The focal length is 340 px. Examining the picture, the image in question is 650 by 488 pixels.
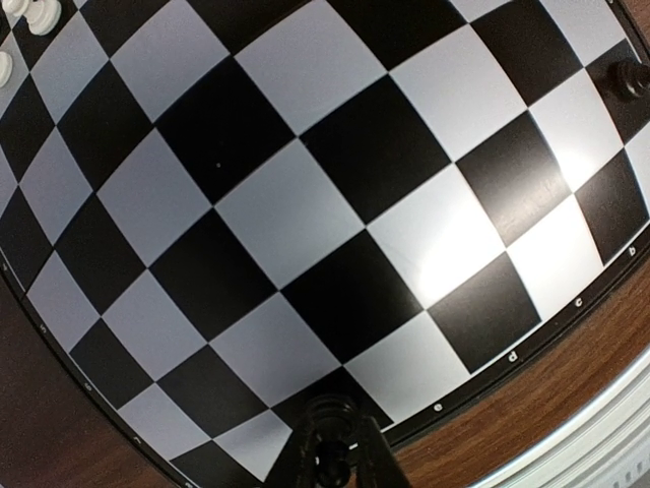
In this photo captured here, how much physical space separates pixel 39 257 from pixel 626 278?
0.230m

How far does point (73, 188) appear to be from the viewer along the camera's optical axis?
9.4 centimetres

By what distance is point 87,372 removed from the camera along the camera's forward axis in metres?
0.111

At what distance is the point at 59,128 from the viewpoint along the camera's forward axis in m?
0.089

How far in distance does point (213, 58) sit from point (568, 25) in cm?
11.6

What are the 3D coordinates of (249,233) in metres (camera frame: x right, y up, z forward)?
(-0.024, 0.006, 0.097)

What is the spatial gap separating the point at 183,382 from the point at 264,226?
65mm

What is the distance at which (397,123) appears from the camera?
89 millimetres

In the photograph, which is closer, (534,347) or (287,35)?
(287,35)

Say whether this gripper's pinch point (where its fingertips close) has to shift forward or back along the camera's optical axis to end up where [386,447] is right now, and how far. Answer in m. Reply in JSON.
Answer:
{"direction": "back", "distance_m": 0.019}

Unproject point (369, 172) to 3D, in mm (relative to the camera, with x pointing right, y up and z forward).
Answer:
(10, 23, 92)

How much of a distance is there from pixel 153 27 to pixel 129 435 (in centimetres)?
15.9

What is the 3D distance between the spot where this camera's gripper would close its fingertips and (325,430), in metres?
0.007

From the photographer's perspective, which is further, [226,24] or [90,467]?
[90,467]

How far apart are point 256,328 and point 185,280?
27 millimetres

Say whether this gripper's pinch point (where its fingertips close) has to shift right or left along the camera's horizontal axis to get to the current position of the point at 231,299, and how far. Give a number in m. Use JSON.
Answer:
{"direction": "left", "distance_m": 0.033}

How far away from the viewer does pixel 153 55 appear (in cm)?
8.5

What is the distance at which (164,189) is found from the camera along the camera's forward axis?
0.094 metres

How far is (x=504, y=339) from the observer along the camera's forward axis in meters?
0.103

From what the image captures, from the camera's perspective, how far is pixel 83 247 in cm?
9.9

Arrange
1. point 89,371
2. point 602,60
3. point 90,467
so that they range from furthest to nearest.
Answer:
point 90,467, point 89,371, point 602,60

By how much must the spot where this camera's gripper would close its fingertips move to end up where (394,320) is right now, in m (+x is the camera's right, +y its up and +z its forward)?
(0.017, 0.033, 0.009)

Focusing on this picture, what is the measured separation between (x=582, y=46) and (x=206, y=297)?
0.498 ft

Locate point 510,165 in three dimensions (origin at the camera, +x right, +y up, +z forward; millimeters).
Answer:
(53, 27, 91)

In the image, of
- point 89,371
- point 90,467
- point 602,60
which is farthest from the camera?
point 90,467

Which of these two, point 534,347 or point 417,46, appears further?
point 534,347

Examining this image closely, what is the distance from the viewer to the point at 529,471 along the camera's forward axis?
0.454 feet
